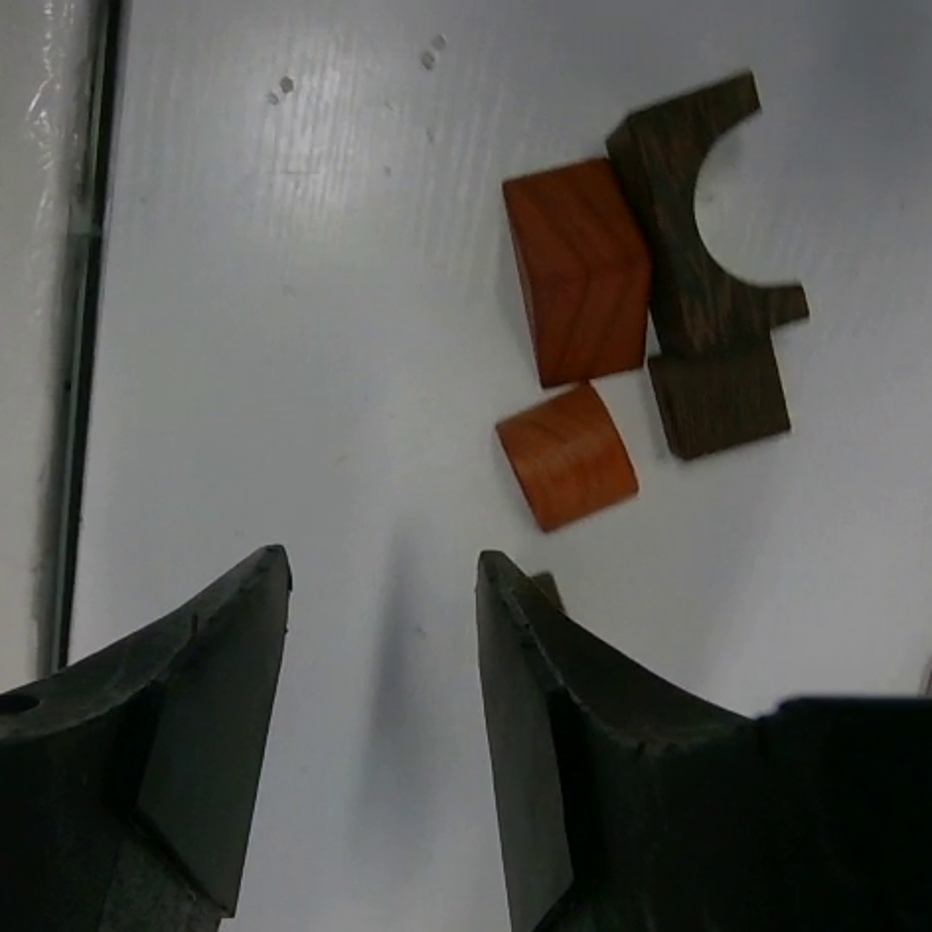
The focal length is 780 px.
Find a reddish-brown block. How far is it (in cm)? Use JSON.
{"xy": [581, 251], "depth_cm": 19.1}
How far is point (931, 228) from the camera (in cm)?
20.6
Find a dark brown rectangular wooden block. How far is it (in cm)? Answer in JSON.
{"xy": [721, 403], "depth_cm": 20.6}
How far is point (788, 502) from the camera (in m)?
0.22
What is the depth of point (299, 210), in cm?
21.6
